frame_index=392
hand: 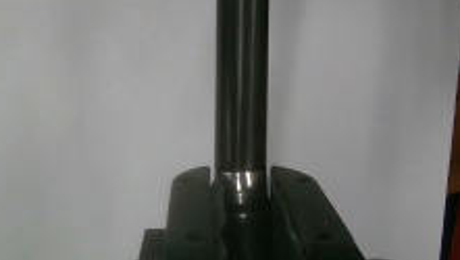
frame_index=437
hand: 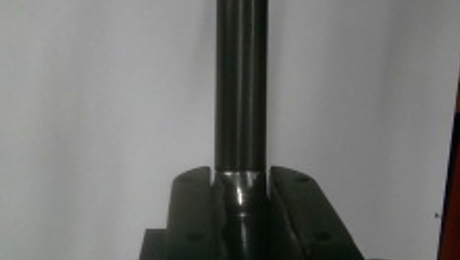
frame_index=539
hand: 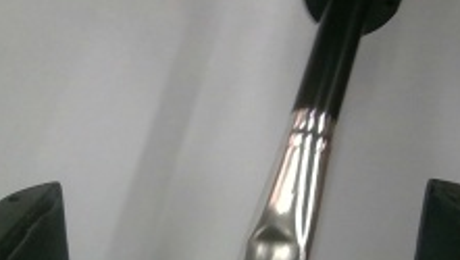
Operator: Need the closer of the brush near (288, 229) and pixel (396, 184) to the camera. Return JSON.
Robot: {"value": "brush near (288, 229)"}
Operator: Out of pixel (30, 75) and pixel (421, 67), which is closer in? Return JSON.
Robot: {"value": "pixel (30, 75)"}
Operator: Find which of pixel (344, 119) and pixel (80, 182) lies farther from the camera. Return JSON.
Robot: {"value": "pixel (344, 119)"}
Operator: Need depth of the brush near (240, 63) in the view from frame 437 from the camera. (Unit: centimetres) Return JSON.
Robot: {"value_cm": 8}
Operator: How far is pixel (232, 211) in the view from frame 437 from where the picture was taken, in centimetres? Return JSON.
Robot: {"value_cm": 8}
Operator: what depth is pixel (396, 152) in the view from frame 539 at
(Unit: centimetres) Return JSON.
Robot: {"value_cm": 20}
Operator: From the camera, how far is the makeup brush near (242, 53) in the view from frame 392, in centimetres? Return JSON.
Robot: {"value_cm": 8}
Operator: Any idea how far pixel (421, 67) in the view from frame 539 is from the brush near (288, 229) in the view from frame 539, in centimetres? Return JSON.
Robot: {"value_cm": 15}
